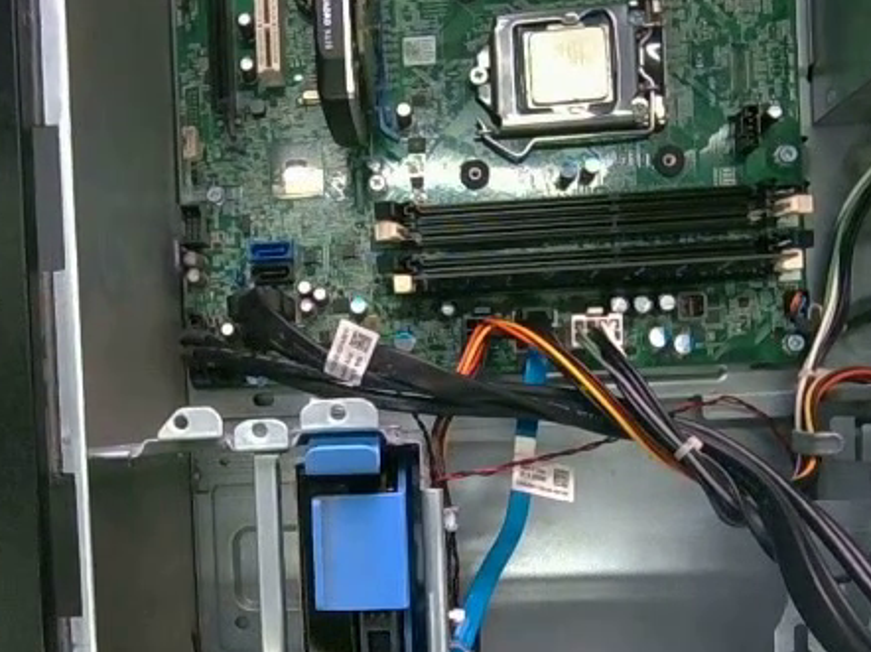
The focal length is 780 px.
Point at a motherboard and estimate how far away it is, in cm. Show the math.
Pixel: (538, 136)
Edges: (180, 159), (803, 159)
Apparent size = 803 - 180 = 623 px
True size ≈ 24.5 cm
Depth = focal length · true size / apparent size = 780 · 24.5 / 623 = 30.7 cm
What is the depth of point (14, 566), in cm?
16.7
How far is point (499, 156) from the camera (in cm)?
31.0
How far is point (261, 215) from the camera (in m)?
0.320
